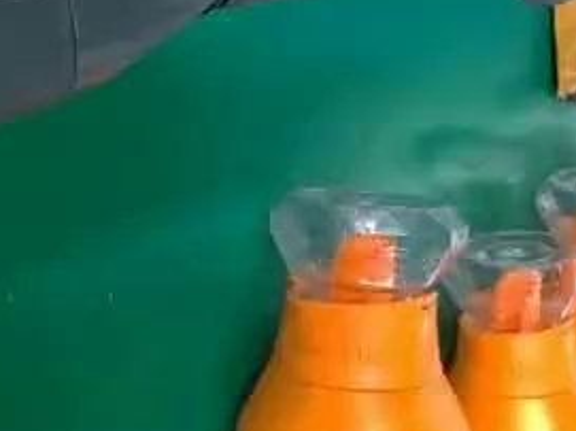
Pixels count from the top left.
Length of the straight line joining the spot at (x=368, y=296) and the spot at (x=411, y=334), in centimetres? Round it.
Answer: 2
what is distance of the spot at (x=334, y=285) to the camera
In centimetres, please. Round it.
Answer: 28
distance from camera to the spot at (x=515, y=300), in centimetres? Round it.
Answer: 34
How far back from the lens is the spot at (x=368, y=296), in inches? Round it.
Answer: 11
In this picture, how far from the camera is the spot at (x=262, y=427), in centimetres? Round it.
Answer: 28
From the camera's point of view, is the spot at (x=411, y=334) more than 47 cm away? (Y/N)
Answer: N
